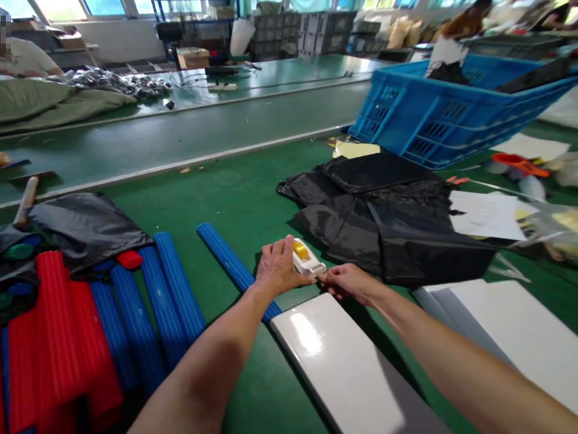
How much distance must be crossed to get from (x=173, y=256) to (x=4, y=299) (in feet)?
0.927

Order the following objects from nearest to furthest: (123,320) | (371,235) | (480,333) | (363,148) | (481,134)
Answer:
1. (123,320)
2. (480,333)
3. (371,235)
4. (481,134)
5. (363,148)

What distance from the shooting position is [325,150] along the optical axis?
91.5cm

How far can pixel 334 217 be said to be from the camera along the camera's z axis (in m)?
0.578

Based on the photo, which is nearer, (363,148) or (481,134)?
(481,134)

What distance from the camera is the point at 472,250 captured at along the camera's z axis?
544mm

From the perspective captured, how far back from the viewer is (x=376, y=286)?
1.360 ft

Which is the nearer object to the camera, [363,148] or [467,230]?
[467,230]

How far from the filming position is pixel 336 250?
1.778ft

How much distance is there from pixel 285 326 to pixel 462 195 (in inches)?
28.37

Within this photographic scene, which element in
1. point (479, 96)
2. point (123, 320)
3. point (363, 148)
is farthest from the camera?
point (363, 148)

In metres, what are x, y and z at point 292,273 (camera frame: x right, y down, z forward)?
(0.002, 0.142, 0.453)

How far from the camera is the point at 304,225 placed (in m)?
0.576

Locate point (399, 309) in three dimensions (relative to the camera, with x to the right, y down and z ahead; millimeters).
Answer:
(157, 179, 378)

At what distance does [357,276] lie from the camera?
0.444m

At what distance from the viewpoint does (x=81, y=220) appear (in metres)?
0.469

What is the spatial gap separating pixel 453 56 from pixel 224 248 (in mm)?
1267

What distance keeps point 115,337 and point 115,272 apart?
0.154 m

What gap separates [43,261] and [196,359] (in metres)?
0.381

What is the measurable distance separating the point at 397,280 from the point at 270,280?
279 mm

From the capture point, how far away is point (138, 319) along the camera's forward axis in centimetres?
37.8

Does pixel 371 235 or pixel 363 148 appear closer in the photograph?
pixel 371 235

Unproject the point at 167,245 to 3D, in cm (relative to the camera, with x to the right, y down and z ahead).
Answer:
(-28.5, 8.7, 49.2)
